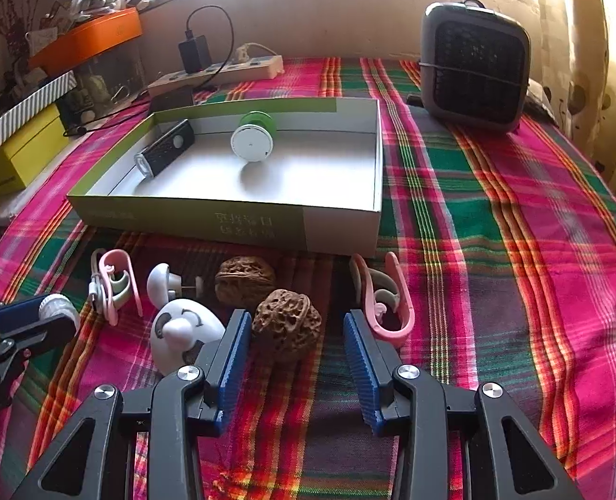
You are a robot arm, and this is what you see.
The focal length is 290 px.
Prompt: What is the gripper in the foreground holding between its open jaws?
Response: Nothing

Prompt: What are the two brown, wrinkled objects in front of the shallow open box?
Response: Walnuts

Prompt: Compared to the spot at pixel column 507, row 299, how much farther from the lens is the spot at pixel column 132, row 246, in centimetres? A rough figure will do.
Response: Estimated 5 centimetres.

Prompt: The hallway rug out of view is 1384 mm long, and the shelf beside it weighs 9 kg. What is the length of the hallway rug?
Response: The hallway rug is 1384 mm long.

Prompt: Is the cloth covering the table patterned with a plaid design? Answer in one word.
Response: Yes

